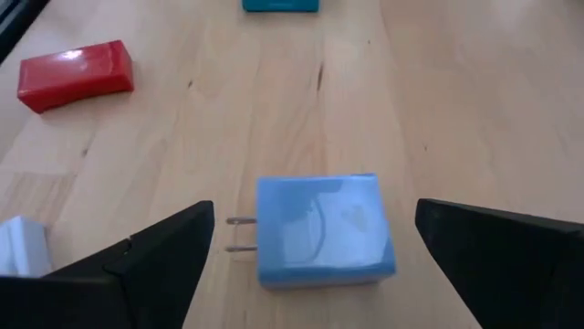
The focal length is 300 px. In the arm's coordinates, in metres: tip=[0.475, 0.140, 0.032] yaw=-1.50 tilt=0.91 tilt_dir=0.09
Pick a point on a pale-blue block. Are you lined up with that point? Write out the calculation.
Pale-blue block: at (325, 228)
Going straight down, the gripper lands at: (317, 229)
Error right in the image: about 0.004 m
Error up in the image: about 0.001 m
Image right, in the arm's axes = (cos(yaw), sin(yaw)) = (cos(-1.50), sin(-1.50)) = (0.071, -0.997)
Image up, in the arm's axes = (-sin(yaw), cos(yaw)) = (0.997, 0.071)
Move = error right * image right + error up * image up = 0.004 * (0.071, -0.997) + 0.001 * (0.997, 0.071) = (0.001, -0.004) m
New position = tip + move = (0.475, 0.140) + (0.001, -0.004) = (0.476, 0.136) m
Distance to move = sqrt(0.001^2 + (-0.004)^2) = 0.004 m
Lined up (within 0.02 m)? 0.004 < 0.02, so yes
